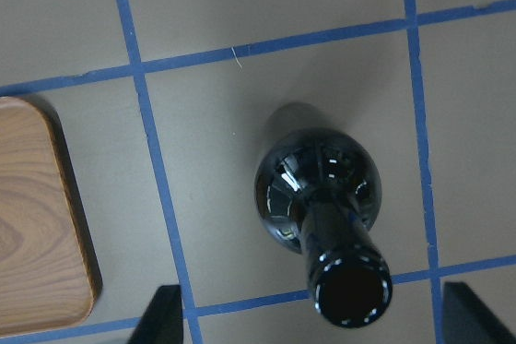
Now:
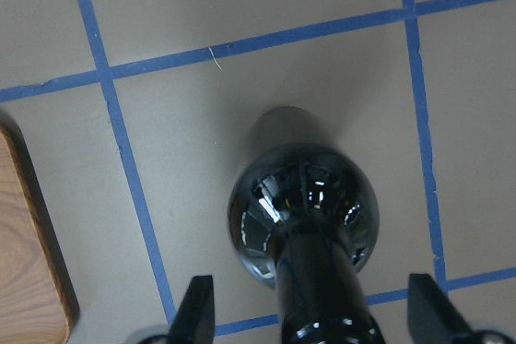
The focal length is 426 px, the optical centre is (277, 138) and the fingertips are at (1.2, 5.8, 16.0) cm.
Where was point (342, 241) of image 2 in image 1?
[352, 204]
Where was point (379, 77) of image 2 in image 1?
[382, 78]
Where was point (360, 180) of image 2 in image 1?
[368, 161]
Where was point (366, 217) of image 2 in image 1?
[371, 193]
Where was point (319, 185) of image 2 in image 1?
[332, 163]
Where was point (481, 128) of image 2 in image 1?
[473, 128]
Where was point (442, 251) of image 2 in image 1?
[436, 240]
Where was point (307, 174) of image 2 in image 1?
[322, 153]
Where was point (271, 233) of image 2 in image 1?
[292, 200]
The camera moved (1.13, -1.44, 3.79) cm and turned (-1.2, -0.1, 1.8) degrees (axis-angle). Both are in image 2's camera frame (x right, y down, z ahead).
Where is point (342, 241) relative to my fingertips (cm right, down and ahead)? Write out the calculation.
Match in image 1: (352, 204)
Lens distortion: small
Corrected for the turn = (352, 204) rotated by (1.2, 0.1, -1.8) degrees = (354, 193)
Disparity in y = 193 - 241 = -48 px
Pixels from centre = 193 - 138 = 55 px
Depth = (focal length * move down - pixels from centre * move ahead) / disparity = (426 * (-1.44) - 55 * 3.79) / (-48) = (-613.44 - 208.45) / (-48) = -821.89 / (-48) = 17.1 cm
Right of the camera = (x - centre x) * depth / focal length = (342 - 277) * 17.1 / 426 = 2.6 cm
Down from the camera = (y - centre y) * depth / focal length = (241 - 138) * 17.1 / 426 = 4.1 cm
From the fingertips = (right, down, depth) - fingertips = (2.6, 4.1, 17.1) - (1.2, 5.8, 16.0) = (1.4, -1.7, 1.1) cm
Between the fingers? maybe
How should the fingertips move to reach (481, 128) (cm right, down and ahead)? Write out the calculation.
Match in image 1: (473, 128)
Lens distortion: small
Corrected for the turn = (473, 128) rotated by (1.2, 0.1, -1.8) degrees = (474, 113)
Disparity in y = 113 - 128 = -15 px
Pixels from centre = 113 - 138 = -25 px
Depth = (focal length * move down - pixels from centre * move ahead) / disparity = (426 * (-1.44) - (-25) * 3.79) / (-15) = (-613.44 - (-94.75)) / (-15) = -518.69 / (-15) = 34.6 cm
Right of the camera = (x - centre x) * depth / focal length = (481 - 277) * 34.6 / 426 = 16.6 cm
Down from the camera = (y - centre y) * depth / focal length = (128 - 138) * 34.6 / 426 = -0.8 cm
From the fingertips = (right, down, depth) - fingertips = (16.6, -0.8, 34.6) - (1.2, 5.8, 16.0) = (15.4, -6.6, 18.6) cm
Between the fingers? no
